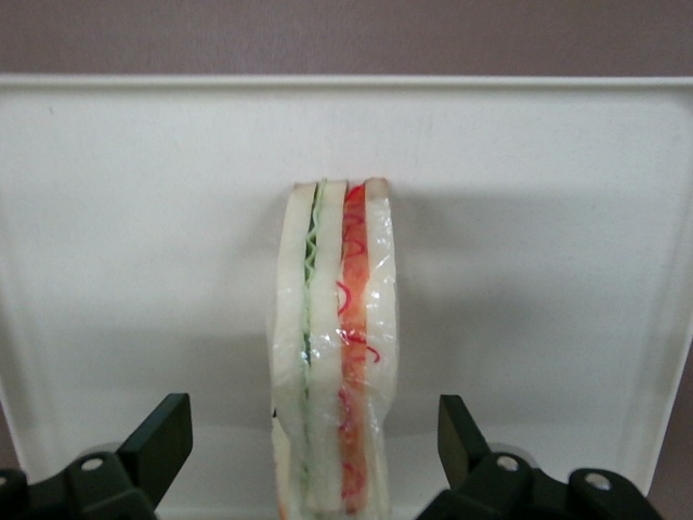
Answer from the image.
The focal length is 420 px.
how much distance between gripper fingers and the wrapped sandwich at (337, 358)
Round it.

0.03 meters.

